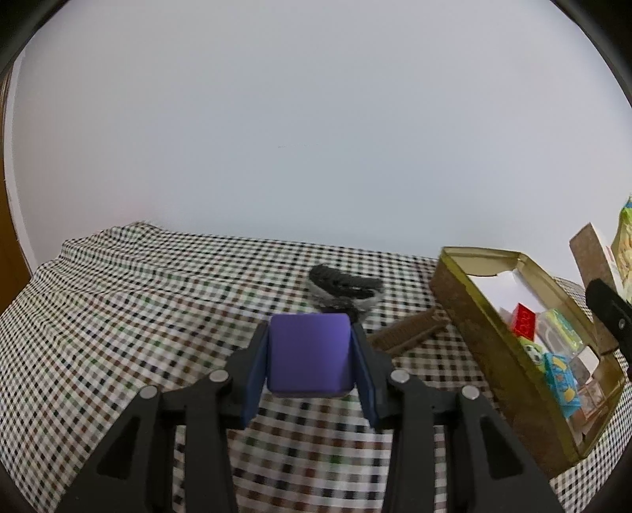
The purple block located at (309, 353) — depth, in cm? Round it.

roughly 10 cm

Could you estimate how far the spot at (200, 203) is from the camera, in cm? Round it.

roughly 36 cm

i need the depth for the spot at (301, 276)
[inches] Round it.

roughly 11 in

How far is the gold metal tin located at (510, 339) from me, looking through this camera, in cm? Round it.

roughly 14 cm

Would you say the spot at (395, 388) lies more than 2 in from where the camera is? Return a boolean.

true

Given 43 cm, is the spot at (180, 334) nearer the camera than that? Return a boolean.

true

